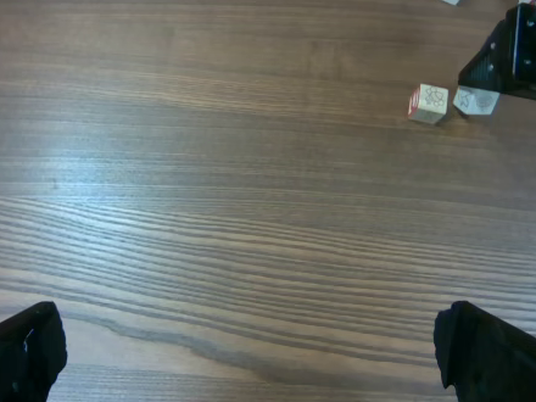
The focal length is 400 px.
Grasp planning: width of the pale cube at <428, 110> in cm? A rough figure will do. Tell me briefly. roughly 4 centimetres
